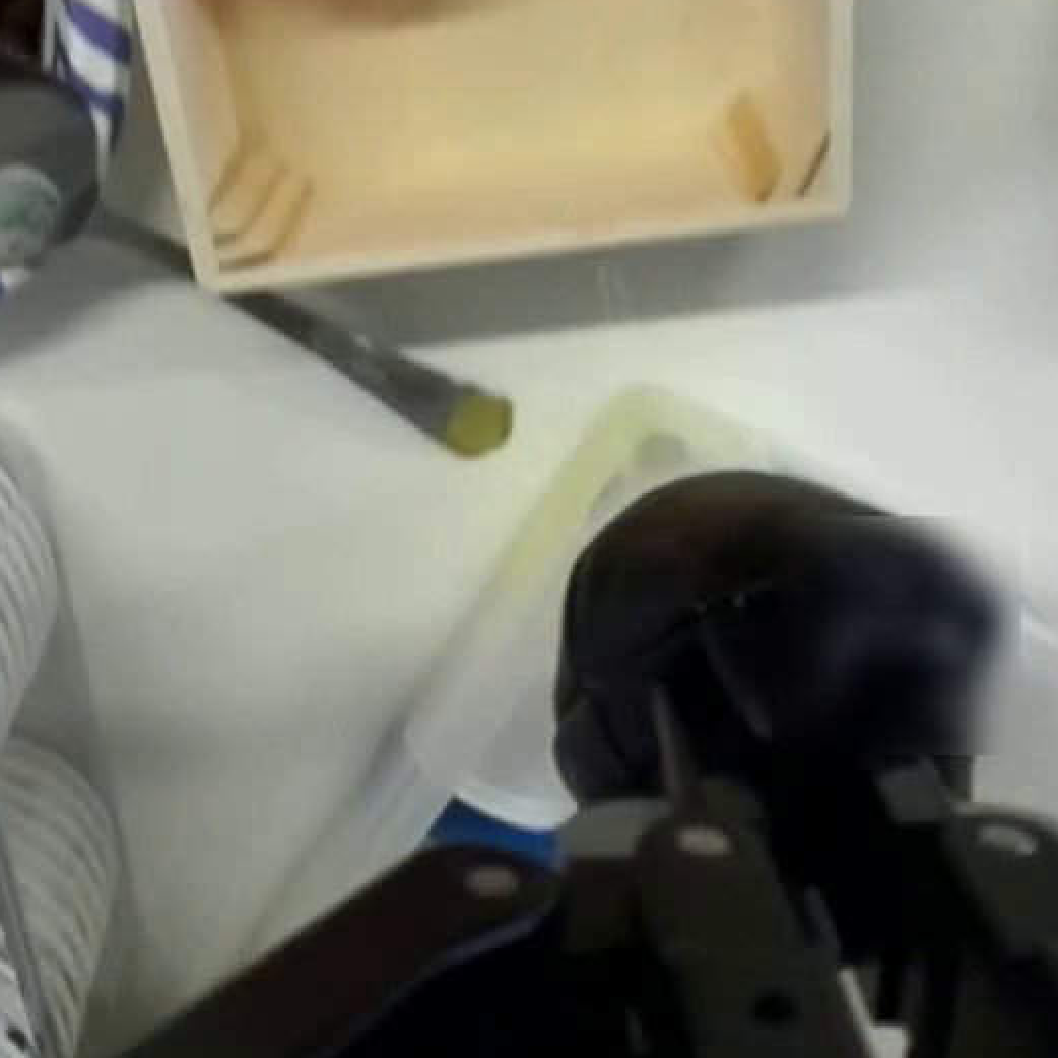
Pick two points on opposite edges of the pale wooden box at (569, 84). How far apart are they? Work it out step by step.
True size ≈ 13.3 cm
Opposite edges: (151, 84), (849, 84)
Size in the image = 849 - 151 = 698 px
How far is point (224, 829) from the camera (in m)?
0.456
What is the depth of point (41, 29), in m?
0.317
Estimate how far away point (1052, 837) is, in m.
0.129
